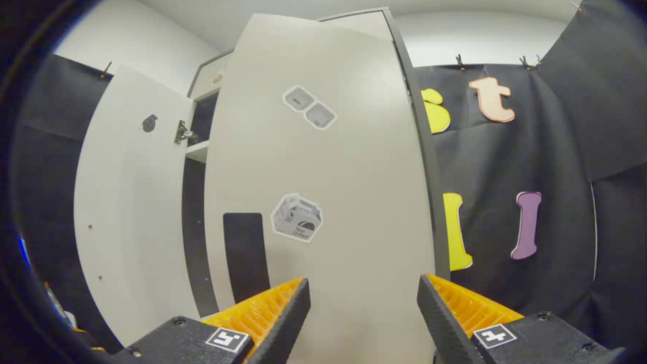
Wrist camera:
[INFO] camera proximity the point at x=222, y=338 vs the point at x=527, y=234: the point at x=222, y=338
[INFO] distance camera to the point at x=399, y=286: 24.3 cm
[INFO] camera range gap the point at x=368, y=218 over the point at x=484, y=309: 17.9 cm
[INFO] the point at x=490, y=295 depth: 60.6 cm
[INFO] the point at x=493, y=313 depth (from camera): 7.0 cm
